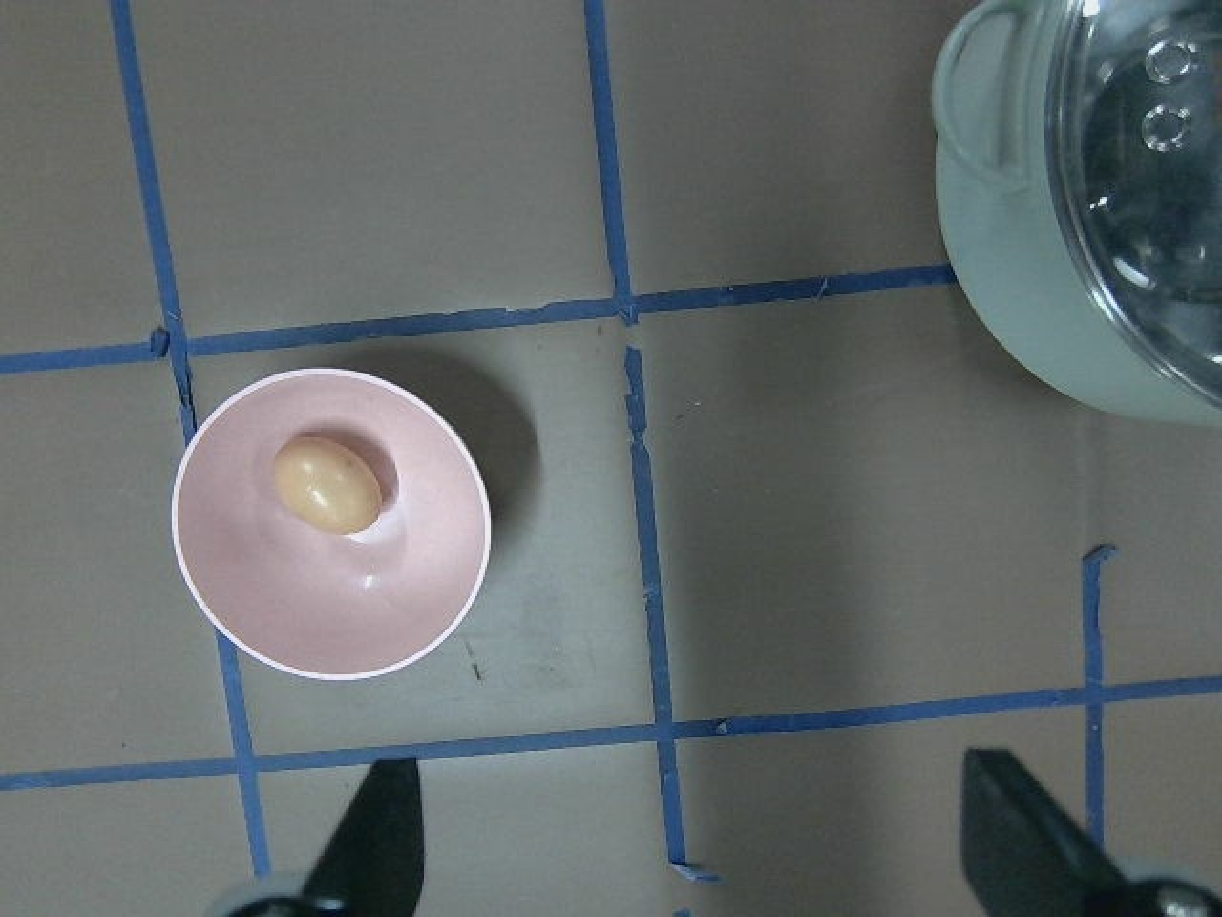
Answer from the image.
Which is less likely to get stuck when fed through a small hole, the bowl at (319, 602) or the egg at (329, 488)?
the egg

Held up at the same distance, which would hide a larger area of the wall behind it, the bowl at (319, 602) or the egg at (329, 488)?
the bowl

